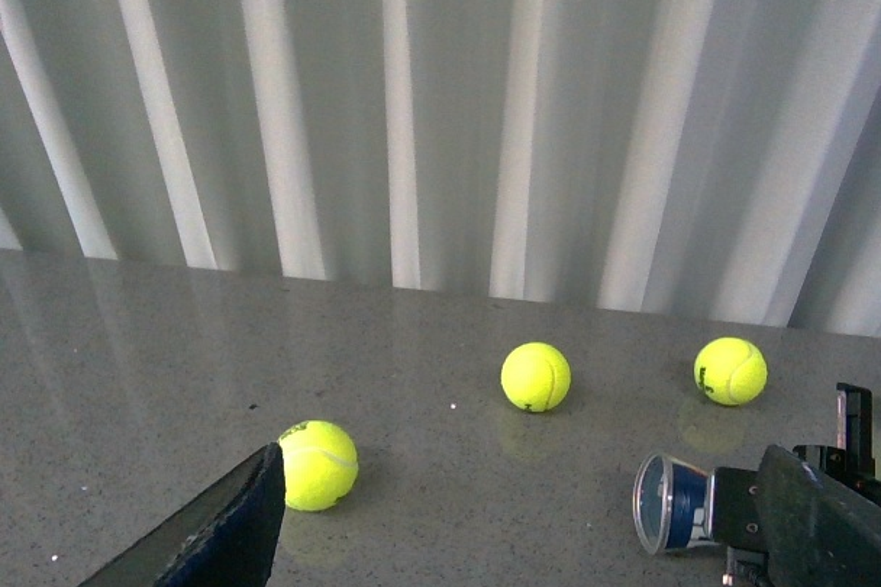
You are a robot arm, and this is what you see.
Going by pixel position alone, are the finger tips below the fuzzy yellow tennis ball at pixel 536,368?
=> Yes.
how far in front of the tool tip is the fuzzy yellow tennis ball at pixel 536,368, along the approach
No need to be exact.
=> Close to 38 centimetres.
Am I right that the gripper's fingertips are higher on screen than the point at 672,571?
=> Yes.
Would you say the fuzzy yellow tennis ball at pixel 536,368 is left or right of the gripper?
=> It's right for the fuzzy yellow tennis ball at pixel 536,368.
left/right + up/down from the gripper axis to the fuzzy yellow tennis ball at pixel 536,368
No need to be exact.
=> To line the gripper up with the fuzzy yellow tennis ball at pixel 536,368 in its own frame, it should move 6 centimetres right and 22 centimetres down.
